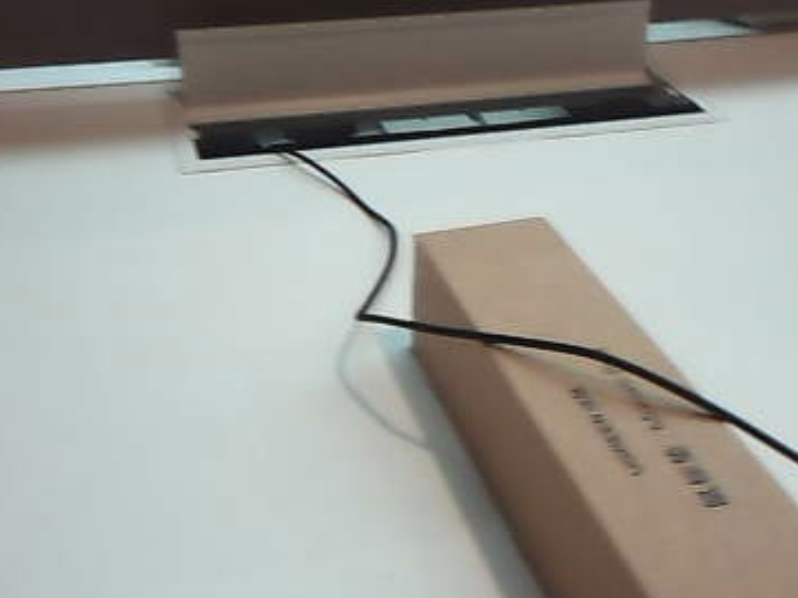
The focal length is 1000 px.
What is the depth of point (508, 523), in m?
0.397
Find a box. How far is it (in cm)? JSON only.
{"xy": [648, 514], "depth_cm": 31.9}
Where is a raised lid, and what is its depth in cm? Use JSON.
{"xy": [415, 71], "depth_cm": 78.0}
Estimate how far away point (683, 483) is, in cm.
33.0
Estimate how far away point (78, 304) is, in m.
0.526
